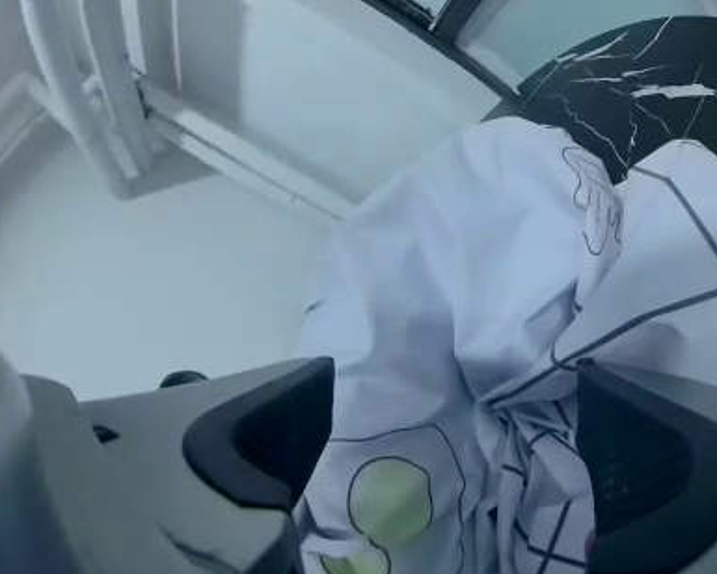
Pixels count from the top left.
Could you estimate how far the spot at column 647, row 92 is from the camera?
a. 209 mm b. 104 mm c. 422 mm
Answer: b
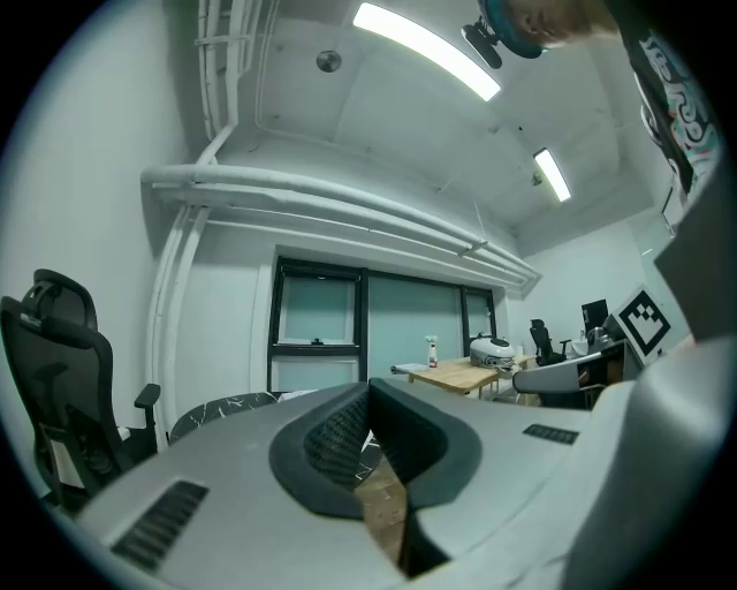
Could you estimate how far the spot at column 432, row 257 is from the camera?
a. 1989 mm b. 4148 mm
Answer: a
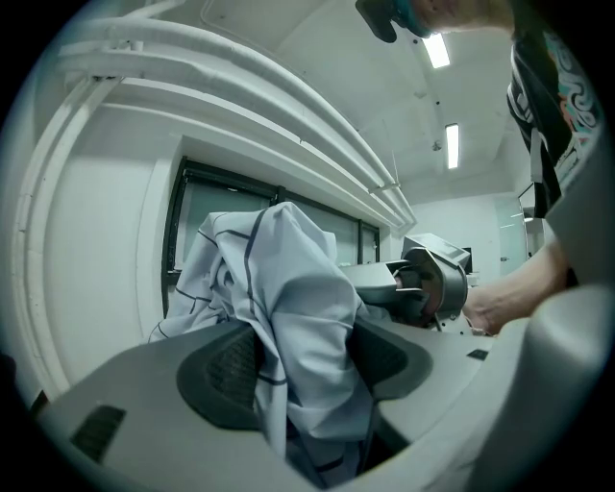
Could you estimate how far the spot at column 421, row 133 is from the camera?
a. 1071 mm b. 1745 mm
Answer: b
